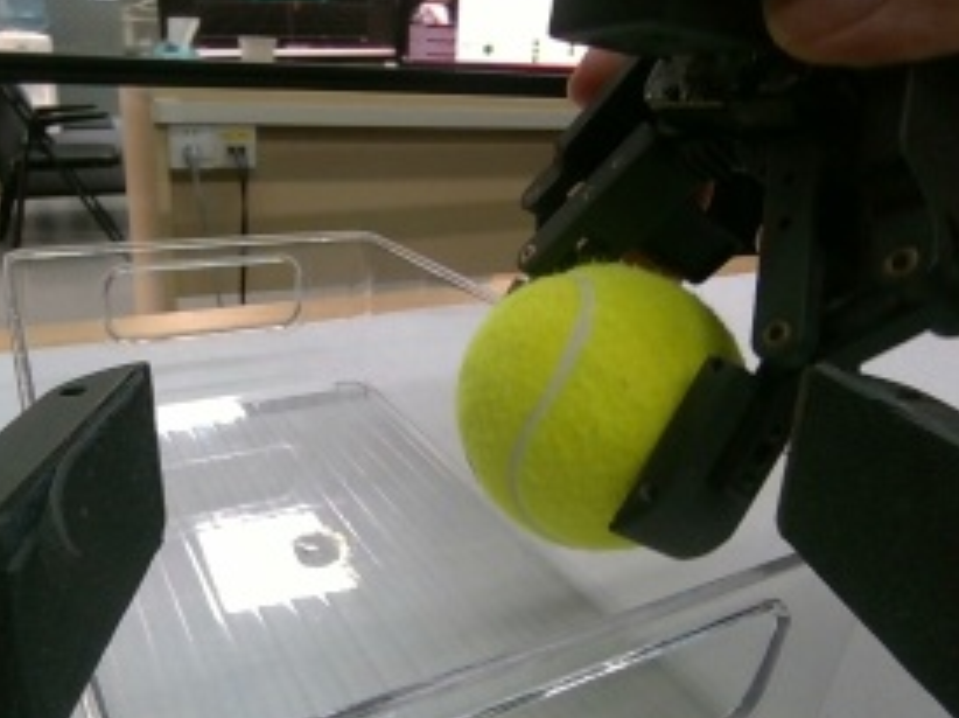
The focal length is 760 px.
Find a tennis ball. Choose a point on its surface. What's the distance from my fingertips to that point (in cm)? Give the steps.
Where the fingertips would meet: at (457, 443), depth ≈ 11.4 cm
Tennis ball: at (596, 344), depth ≈ 15.4 cm
Ahead = object depth − fingertip depth = 15.4 − 11.4 = 4.0 cm
Right of the fingertips ≈ 3.2 cm
Down from the fingertips ≈ -1.7 cm
Straight-line distance = √(ahead² + right² + down²) = √(4.0² + 3.2² + (-1.7)²) = 5.4 cm
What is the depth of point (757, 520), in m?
0.303
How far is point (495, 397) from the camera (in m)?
0.167
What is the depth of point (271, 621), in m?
0.242
